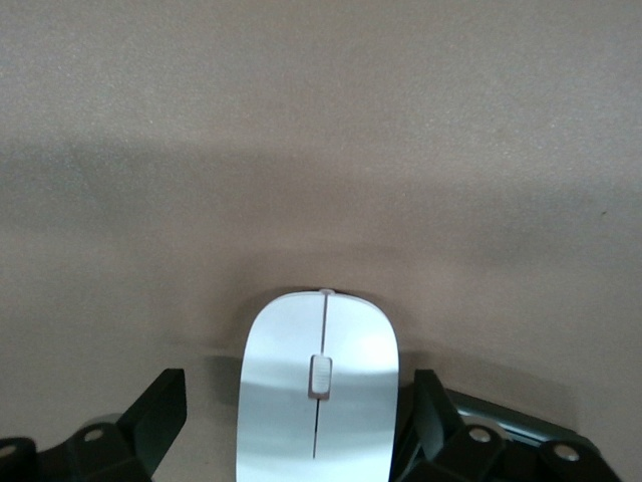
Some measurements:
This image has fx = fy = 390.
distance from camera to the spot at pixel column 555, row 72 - 130 mm
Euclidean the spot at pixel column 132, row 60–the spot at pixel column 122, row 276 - 78 mm
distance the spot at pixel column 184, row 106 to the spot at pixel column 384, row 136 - 71 mm
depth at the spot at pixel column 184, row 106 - 136 mm
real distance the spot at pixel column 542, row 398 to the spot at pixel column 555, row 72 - 122 mm
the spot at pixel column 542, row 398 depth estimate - 155 mm
